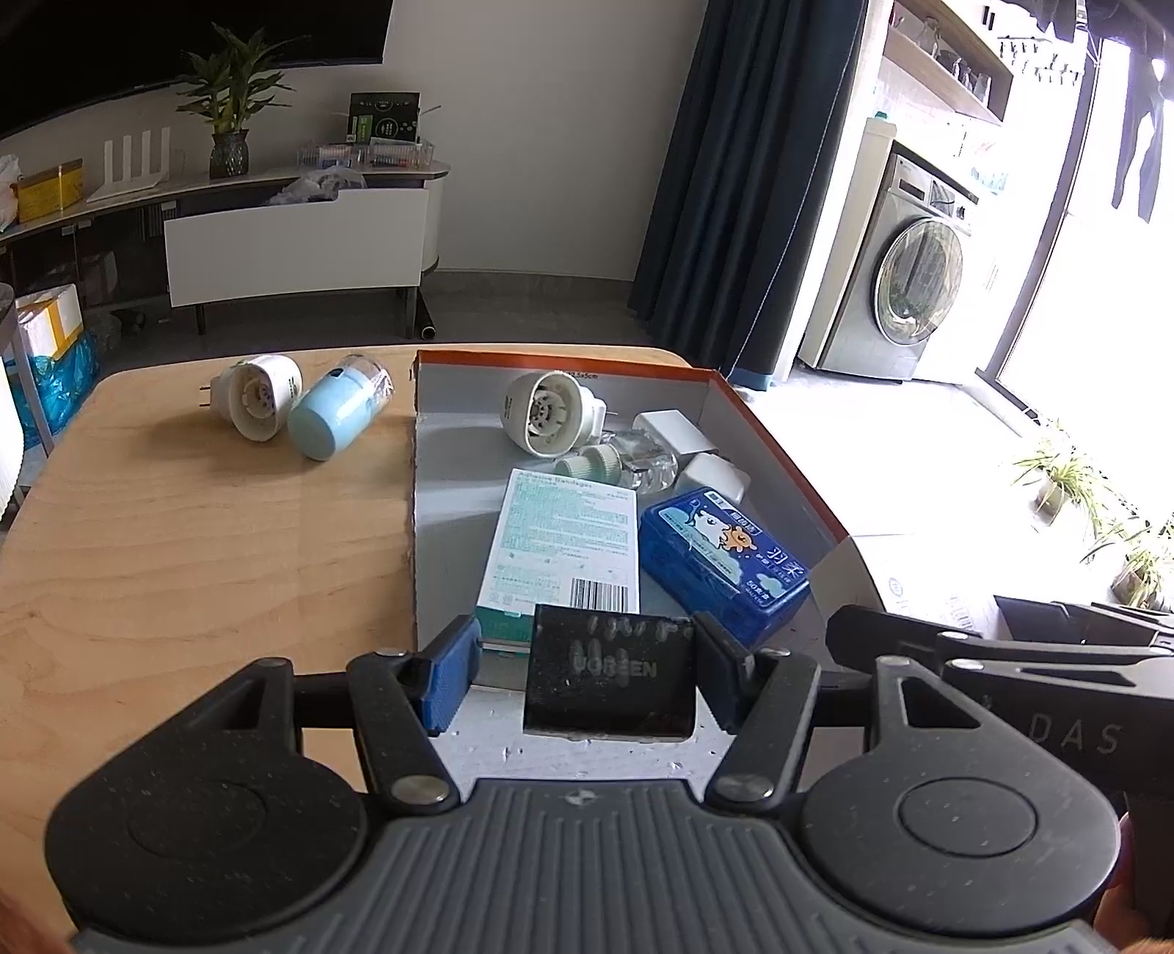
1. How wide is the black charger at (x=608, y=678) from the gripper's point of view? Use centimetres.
4.1 centimetres
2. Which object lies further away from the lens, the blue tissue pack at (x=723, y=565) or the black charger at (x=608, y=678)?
the blue tissue pack
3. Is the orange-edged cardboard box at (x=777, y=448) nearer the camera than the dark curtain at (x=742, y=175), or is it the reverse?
the orange-edged cardboard box
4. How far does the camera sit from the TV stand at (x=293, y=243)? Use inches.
37.9 inches
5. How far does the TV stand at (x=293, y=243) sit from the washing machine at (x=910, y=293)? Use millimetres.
1862 millimetres
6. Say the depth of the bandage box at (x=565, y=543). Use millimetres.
261 millimetres
